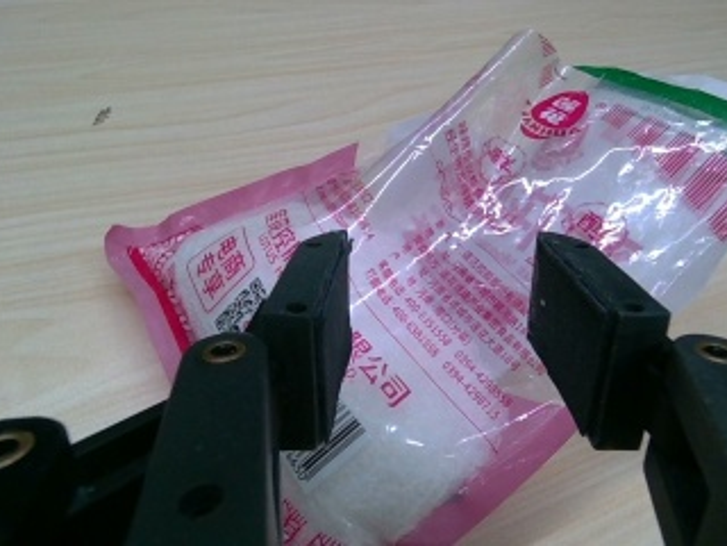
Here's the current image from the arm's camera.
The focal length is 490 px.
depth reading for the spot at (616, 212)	0.15 meters
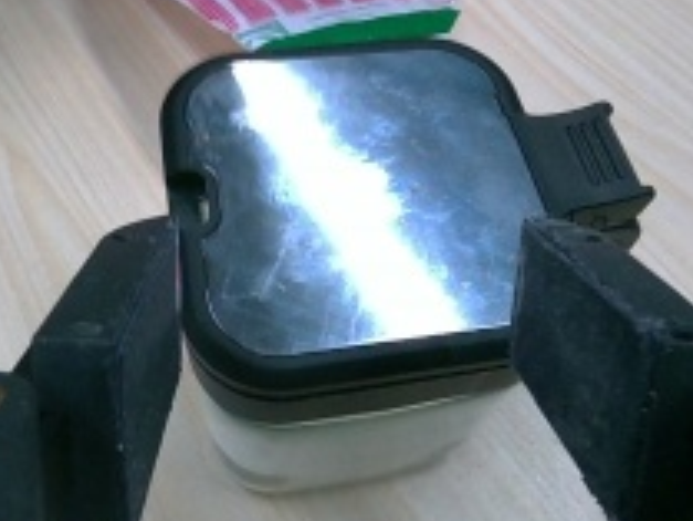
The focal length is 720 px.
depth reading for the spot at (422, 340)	0.13 meters
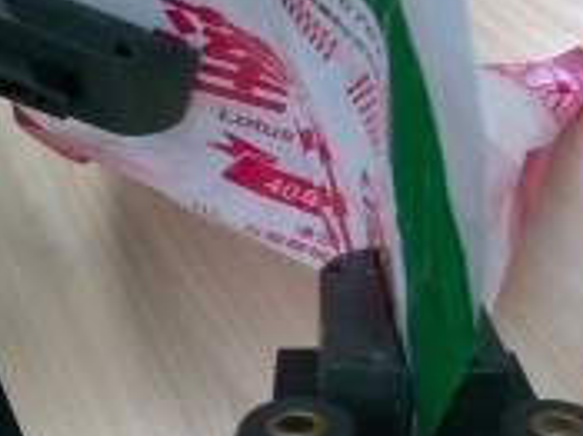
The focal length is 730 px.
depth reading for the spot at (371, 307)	0.09 meters
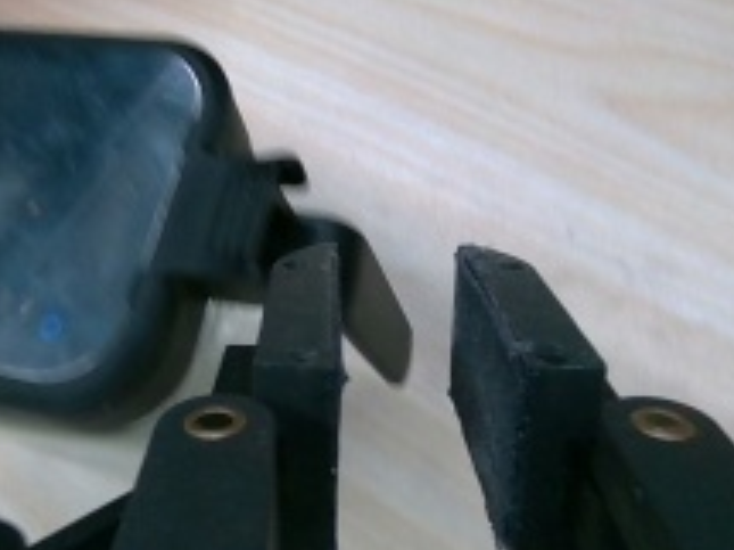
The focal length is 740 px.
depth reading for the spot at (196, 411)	0.07 meters
